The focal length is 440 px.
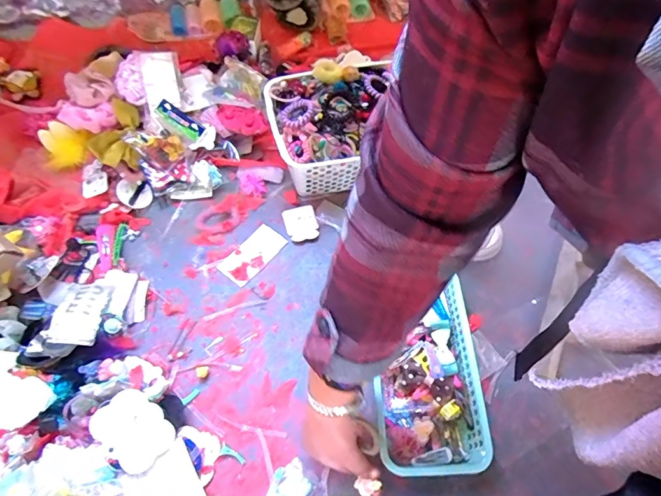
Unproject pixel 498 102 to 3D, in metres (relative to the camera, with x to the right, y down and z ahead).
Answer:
(0.081, -0.070, 0.211)

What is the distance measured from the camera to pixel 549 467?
1.705ft

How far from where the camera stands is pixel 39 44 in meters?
0.911

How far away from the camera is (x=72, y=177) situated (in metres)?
0.728

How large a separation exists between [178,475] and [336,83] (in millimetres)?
593

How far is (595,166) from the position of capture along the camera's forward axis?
0.171 meters

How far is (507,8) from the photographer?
16.4cm

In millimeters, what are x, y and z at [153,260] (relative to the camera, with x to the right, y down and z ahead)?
(-262, 19, 663)

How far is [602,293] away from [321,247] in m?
0.513

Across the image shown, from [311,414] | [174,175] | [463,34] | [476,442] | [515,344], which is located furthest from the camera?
[174,175]

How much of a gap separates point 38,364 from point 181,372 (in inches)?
6.23

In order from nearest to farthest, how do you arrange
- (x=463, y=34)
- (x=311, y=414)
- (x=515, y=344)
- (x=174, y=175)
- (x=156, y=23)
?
(x=463, y=34) < (x=311, y=414) < (x=515, y=344) < (x=174, y=175) < (x=156, y=23)

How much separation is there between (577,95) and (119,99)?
2.491 feet

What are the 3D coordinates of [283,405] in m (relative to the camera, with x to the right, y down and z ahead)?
(-0.059, 0.200, 0.555)

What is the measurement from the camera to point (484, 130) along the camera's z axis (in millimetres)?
227

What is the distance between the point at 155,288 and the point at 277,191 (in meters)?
0.244

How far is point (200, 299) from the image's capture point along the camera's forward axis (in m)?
0.630

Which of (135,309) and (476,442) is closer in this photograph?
(476,442)

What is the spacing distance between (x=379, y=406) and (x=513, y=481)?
185 mm

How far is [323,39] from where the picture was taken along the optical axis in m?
0.949

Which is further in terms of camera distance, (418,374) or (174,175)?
(174,175)

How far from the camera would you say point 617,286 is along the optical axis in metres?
0.182

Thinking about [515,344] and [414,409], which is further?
[515,344]
